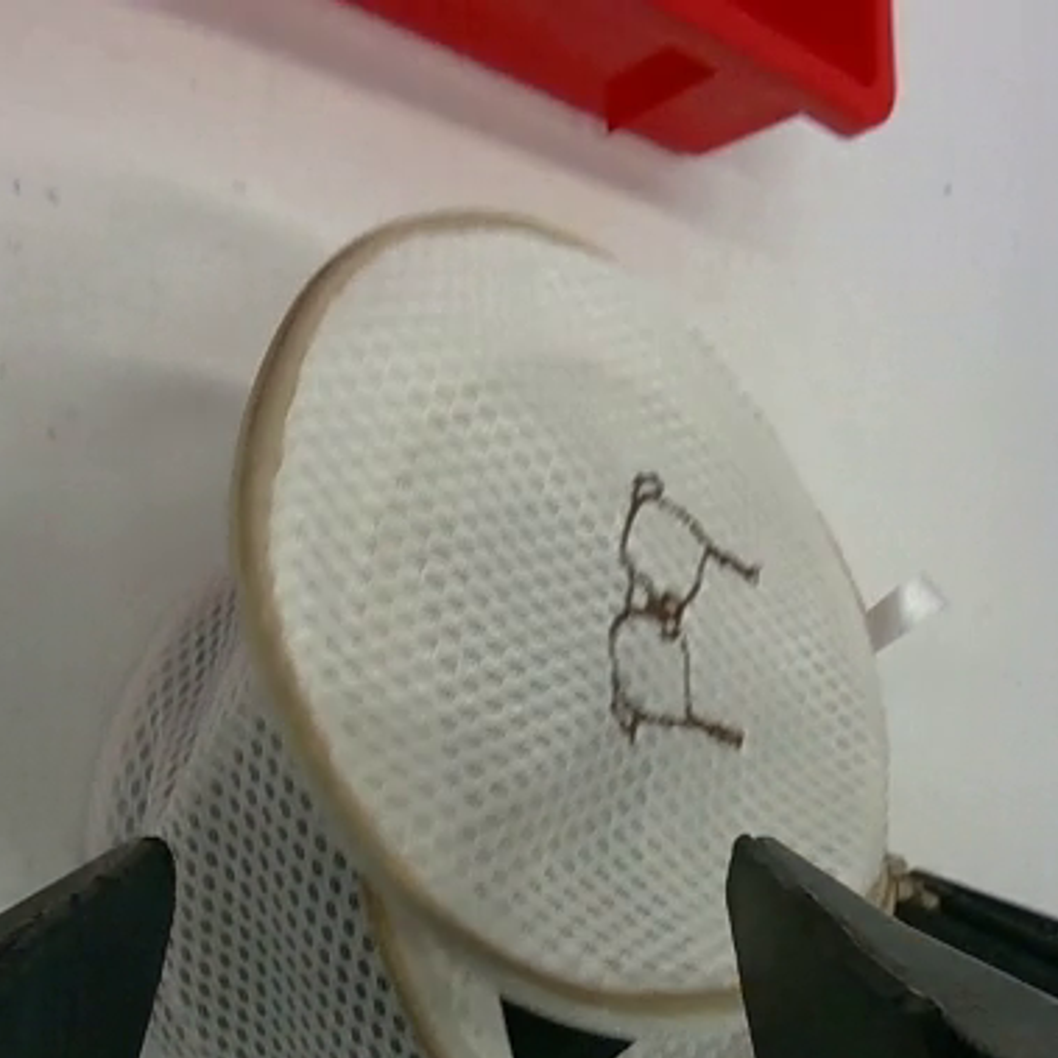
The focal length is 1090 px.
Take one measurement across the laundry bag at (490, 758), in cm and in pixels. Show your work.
Actual span ≈ 17.7 cm
Opposite edges: (133, 686), (883, 837)
Span in the image = √((883 - 133)² + (837 - 686)²) = 765 px
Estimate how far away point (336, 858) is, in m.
0.166
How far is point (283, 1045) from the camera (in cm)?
18.9
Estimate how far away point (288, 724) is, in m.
0.155
